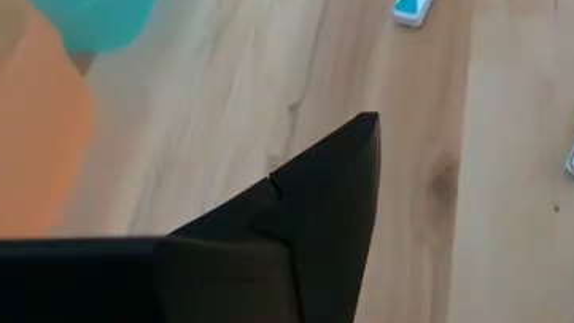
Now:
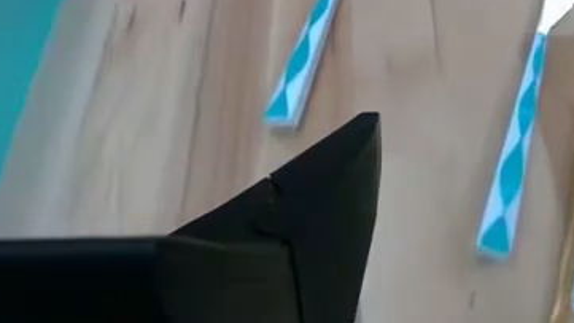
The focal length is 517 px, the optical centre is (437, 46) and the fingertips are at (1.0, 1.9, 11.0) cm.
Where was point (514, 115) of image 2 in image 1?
out of view
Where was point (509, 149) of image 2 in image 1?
out of view
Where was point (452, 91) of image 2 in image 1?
[561, 29]
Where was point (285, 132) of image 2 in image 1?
[407, 27]
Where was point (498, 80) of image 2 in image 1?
out of view
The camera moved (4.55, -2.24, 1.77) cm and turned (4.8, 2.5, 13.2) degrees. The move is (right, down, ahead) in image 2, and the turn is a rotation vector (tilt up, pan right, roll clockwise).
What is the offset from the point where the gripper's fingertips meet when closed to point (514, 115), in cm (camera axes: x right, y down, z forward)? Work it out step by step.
Same point in image 1: out of view, so can't triangulate
Depth ≈ 24.1 cm
Right of the camera = (x − centre x) × depth / focal length = (514 − 437) × 24.1 / 517 = 3.6 cm
Down from the camera = (y − centre y) × depth / focal length = (115 − 46) × 24.1 / 517 = 3.2 cm
From the fingertips = (right, down, depth) − fingertips = (3.6, 3.2, 24.1) − (1.0, 1.9, 11.0) = (2.6, 1.3, 13.1) cm
Between the fingers? no
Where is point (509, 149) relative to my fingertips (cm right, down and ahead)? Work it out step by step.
Same point in image 1: out of view, so can't triangulate
Depth ≈ 23.1 cm
Right of the camera = (x − centre x) × depth / focal length = (509 − 437) × 23.1 / 517 = 3.2 cm
Down from the camera = (y − centre y) × depth / focal length = (149 − 46) × 23.1 / 517 = 4.6 cm
From the fingertips = (right, down, depth) − fingertips = (3.2, 4.6, 23.1) − (1.0, 1.9, 11.0) = (2.2, 2.7, 12.1) cm
Between the fingers? no
